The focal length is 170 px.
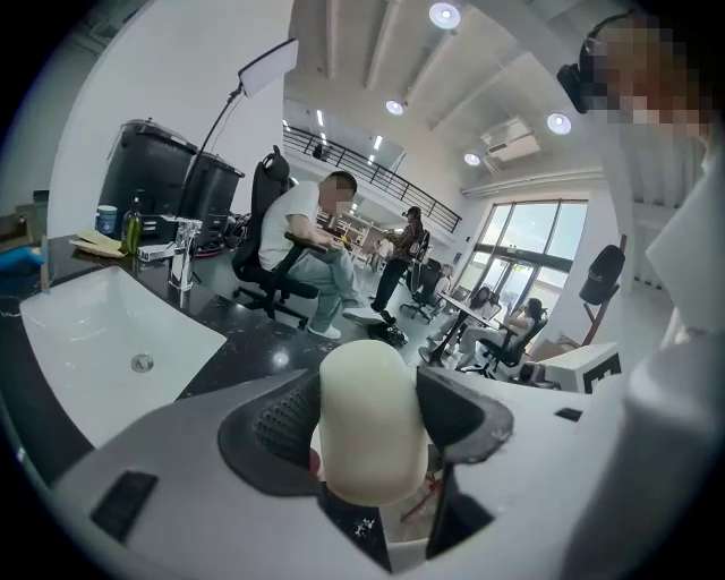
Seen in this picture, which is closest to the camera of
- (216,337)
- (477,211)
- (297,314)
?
(216,337)

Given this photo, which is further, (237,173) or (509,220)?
(509,220)

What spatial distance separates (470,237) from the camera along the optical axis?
5546 mm

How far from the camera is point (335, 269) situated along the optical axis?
45.54 inches

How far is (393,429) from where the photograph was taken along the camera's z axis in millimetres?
69

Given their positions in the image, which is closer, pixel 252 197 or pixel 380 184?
pixel 252 197

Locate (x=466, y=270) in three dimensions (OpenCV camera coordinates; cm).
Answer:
(377.1, -61.9, 581.4)

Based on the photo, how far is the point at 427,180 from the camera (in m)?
5.543

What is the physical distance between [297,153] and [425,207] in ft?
16.072

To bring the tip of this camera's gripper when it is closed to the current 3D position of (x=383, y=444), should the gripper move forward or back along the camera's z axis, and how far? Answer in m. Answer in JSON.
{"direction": "back", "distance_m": 0.044}

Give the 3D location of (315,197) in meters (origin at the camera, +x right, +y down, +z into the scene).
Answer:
(-0.277, -0.502, 0.877)

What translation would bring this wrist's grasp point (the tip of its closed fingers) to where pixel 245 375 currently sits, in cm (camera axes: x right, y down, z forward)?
(-21.1, 9.8, 12.7)

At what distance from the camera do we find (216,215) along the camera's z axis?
56.26 inches

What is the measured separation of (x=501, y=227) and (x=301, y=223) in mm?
6562

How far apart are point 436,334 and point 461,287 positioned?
3940 mm

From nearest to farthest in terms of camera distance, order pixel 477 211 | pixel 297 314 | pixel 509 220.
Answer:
pixel 297 314 < pixel 509 220 < pixel 477 211

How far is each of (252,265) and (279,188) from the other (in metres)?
0.572

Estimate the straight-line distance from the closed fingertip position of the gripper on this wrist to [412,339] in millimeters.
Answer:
2345

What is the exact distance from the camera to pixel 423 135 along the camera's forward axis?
4684 mm

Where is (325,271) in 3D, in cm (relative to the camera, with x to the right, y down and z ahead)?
(-26.5, -10.5, 113.5)

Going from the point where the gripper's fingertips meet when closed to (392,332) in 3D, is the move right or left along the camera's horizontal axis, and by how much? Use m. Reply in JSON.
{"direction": "right", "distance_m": 0.308}

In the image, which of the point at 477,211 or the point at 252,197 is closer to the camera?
the point at 252,197

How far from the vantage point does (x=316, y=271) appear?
3.564 ft

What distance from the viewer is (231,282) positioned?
137.7cm

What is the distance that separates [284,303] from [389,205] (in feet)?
17.648

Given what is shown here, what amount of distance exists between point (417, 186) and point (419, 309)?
15.807ft

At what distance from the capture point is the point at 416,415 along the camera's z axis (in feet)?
0.244
